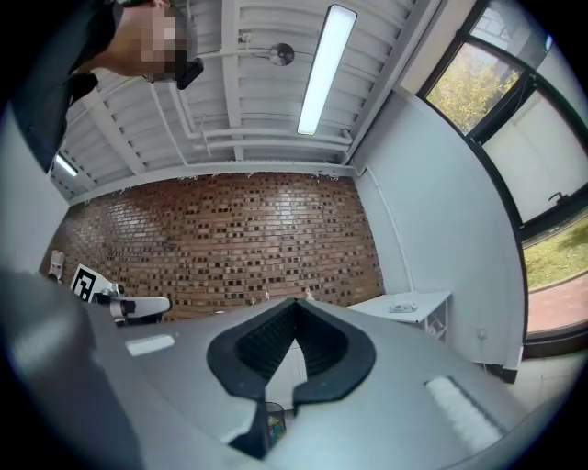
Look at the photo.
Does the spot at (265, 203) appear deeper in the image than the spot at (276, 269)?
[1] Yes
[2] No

1

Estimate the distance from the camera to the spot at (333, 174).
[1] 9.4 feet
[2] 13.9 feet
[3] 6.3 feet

3

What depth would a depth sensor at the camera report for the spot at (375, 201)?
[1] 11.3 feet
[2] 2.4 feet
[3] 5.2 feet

3

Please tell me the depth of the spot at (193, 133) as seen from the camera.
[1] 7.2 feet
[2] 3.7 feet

2

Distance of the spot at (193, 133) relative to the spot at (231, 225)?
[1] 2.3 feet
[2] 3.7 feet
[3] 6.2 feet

2

